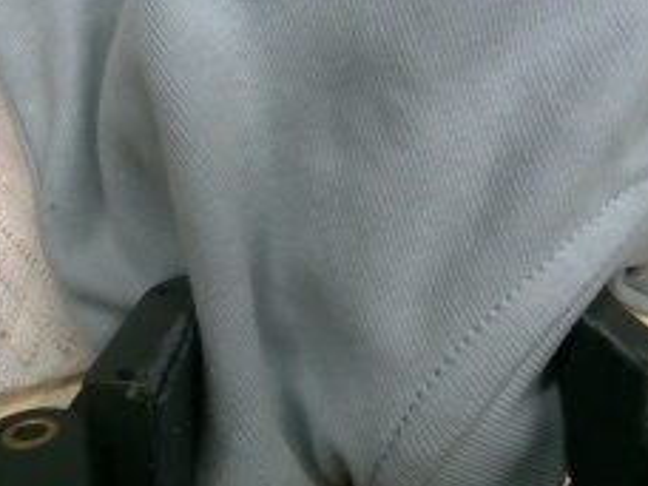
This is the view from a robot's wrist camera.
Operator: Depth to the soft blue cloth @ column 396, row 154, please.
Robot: about 77 mm
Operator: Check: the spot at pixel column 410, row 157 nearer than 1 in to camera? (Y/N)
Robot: N
